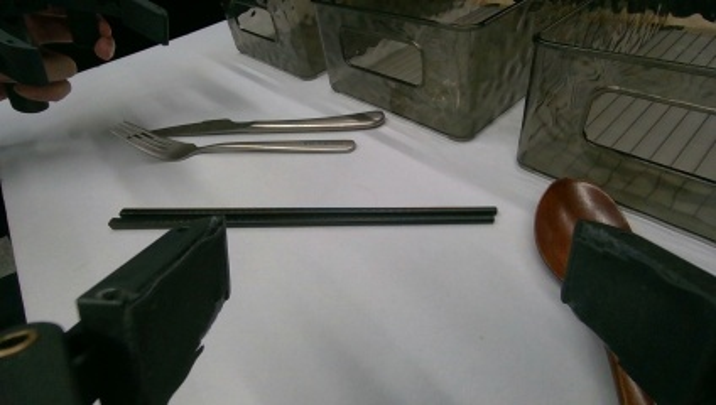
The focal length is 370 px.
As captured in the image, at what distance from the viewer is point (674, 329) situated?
2.46 inches

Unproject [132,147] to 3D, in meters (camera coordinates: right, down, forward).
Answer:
(-0.197, -0.048, 0.319)

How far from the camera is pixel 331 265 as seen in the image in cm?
19.3

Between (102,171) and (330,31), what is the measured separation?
0.218m

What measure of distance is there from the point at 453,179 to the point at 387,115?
0.298 feet

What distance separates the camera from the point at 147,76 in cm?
43.6

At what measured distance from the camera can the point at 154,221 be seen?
0.778ft

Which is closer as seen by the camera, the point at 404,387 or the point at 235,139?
the point at 404,387

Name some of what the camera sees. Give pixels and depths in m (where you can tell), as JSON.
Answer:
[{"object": "brown spoon", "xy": [583, 215]}, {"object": "black chopsticks", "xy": [304, 216], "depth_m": 0.219}]

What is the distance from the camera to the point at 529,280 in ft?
0.551

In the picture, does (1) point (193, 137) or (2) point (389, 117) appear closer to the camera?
(2) point (389, 117)

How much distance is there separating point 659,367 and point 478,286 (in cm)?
10.6

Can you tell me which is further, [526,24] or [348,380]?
[526,24]

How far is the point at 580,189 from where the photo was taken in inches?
7.01

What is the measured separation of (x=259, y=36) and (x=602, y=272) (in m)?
0.383

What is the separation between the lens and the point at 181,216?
23.7 centimetres

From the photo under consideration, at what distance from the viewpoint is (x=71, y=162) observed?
0.319 m

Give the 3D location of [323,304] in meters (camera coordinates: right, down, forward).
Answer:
(-0.017, 0.049, 0.177)
